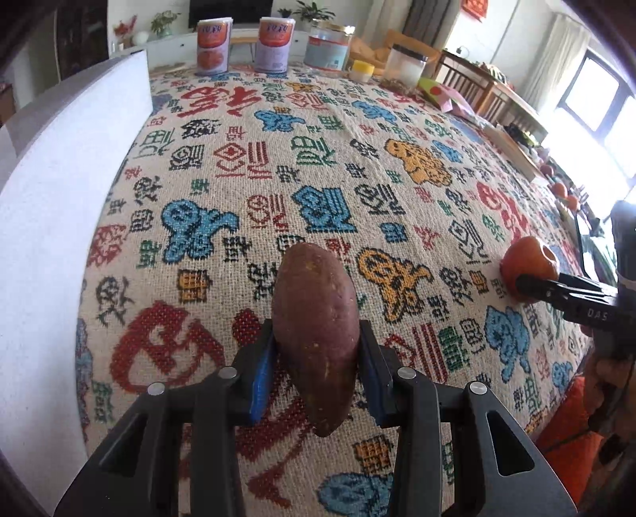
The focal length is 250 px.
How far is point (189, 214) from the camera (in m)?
0.162
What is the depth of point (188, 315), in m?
0.127
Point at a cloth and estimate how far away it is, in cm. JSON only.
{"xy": [243, 164], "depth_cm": 20.1}
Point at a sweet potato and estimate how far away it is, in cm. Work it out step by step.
Location: (314, 308)
Endpoints: (276, 342), (359, 336)
Span in pixels = √((359 − 276)² + (342 − 336)²) = 83 px
Physical span ≈ 3.4 cm
Distance from the camera = focal length × physical span ÷ span in pixels = 250 × 3.4 ÷ 83 = 10.2 cm
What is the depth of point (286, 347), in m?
0.094
